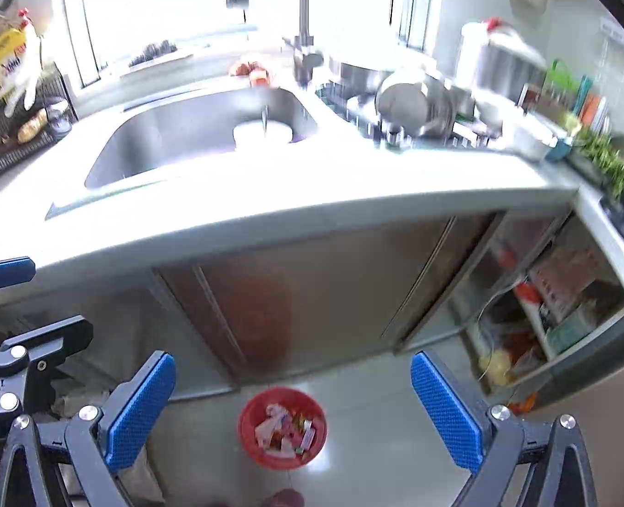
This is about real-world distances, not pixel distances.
I'd like to know the distance between the spot at pixel [144, 106] and the spot at pixel [131, 369].
603 millimetres.
Looking at this photo, what's the depth of the spot at pixel [116, 232]?
245 millimetres.
how far apart the spot at pixel [133, 365] and the spot at pixel [103, 221]
360 millimetres.
How far into the scene is the spot at pixel [174, 163], counting from the camera?
621 millimetres.
Roughly how far is the spot at pixel [116, 232] from the spot at pixel [450, 134] in the actual scene?
478 millimetres.
